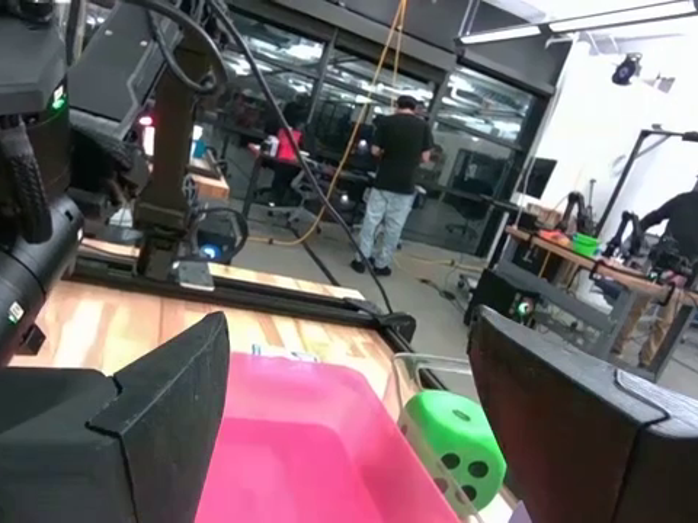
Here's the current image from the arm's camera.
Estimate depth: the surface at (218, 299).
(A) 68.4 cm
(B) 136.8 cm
A
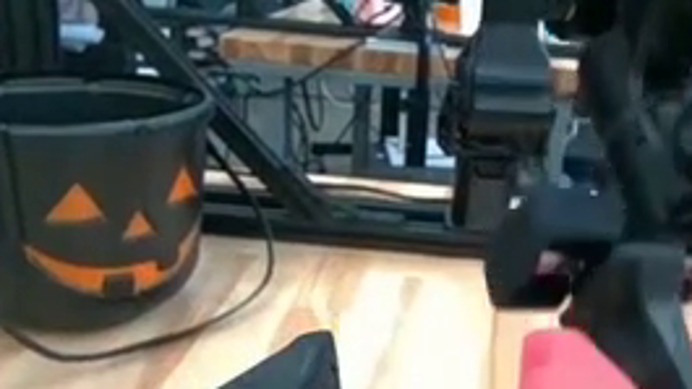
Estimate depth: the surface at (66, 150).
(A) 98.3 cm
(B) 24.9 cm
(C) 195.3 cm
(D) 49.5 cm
D
